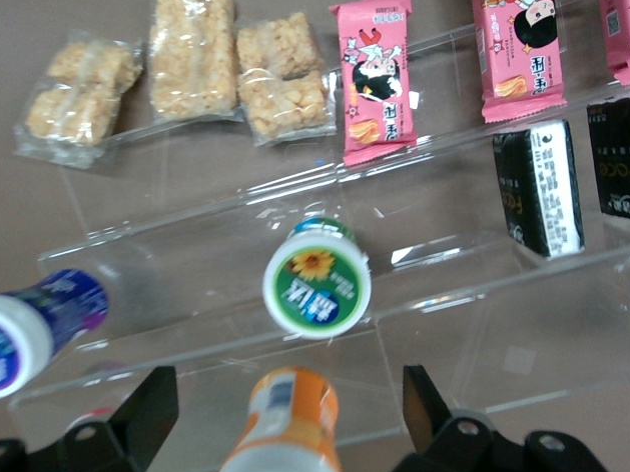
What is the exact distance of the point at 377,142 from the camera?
0.953 feet

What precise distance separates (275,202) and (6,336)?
8.50 inches

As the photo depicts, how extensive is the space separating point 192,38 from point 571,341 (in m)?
0.439

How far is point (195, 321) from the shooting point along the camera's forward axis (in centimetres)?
38.1

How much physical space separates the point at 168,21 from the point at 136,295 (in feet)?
0.820

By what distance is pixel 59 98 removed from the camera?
31.6 centimetres

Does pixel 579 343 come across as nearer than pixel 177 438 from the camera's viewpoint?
No

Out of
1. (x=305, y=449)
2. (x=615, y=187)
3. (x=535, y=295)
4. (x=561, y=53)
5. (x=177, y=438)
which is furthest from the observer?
(x=535, y=295)

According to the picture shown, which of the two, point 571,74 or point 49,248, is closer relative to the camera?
point 571,74

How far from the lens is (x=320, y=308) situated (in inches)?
7.80

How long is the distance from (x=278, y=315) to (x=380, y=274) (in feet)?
0.599

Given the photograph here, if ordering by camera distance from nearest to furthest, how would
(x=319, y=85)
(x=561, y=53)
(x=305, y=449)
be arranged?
(x=305, y=449)
(x=319, y=85)
(x=561, y=53)

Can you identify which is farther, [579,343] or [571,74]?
[579,343]

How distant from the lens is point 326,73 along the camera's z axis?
0.315 meters

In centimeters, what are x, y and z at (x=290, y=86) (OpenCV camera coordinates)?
(-1.9, -11.6, 29.9)

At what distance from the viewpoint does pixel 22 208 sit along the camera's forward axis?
370mm

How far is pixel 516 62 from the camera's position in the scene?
0.269 m

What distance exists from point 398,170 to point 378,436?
217 millimetres

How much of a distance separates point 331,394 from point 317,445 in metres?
0.056

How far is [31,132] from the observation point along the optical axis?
315 mm

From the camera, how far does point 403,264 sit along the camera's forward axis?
1.185 ft

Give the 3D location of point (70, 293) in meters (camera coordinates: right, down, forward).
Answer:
(-0.167, 0.039, 0.262)

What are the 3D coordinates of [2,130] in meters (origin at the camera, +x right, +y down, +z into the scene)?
(-0.291, -0.099, 0.359)
